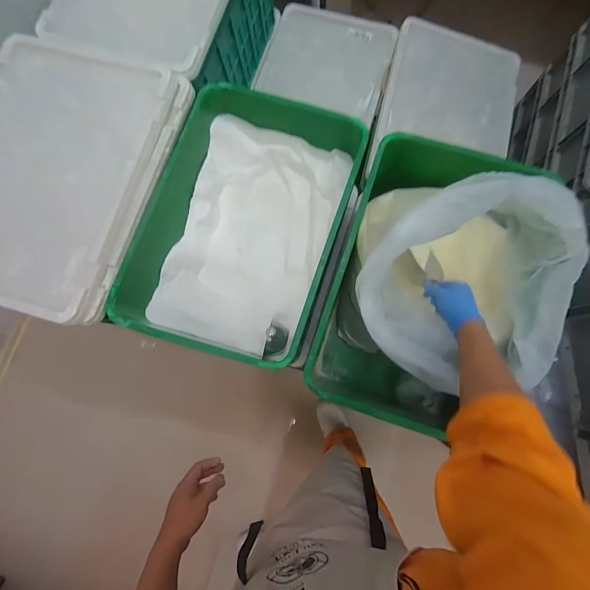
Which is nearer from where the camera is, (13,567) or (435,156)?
(435,156)

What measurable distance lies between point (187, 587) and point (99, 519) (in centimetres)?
95.2

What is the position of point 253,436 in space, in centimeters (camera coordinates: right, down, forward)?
(-16.7, 58.0, 123.0)

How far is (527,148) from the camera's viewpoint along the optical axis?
1.03 m

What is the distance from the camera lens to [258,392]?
4.189ft

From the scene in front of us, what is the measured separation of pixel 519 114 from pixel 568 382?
1.11 metres

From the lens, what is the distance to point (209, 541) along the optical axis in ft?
3.37

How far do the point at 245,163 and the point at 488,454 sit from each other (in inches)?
33.57

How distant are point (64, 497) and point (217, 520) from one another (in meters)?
1.03

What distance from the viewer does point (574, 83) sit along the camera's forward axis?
87.8 cm

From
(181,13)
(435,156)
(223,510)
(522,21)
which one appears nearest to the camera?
(435,156)

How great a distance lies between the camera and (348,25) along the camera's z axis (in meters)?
1.12

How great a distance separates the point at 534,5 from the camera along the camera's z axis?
1560mm

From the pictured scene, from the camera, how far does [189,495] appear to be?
0.51 metres

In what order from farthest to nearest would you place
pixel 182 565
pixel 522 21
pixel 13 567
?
pixel 522 21, pixel 13 567, pixel 182 565

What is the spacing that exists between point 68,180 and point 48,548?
1.76 meters

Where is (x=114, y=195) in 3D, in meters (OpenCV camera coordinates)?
(-0.385, -0.211, 0.667)

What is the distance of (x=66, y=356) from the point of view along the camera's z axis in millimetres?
1604

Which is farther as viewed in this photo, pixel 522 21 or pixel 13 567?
pixel 522 21

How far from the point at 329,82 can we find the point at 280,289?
87.7 centimetres

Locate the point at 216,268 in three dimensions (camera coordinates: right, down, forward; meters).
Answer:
(-0.225, -0.074, 0.880)

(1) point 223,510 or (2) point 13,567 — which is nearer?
(1) point 223,510

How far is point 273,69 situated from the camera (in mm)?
1160
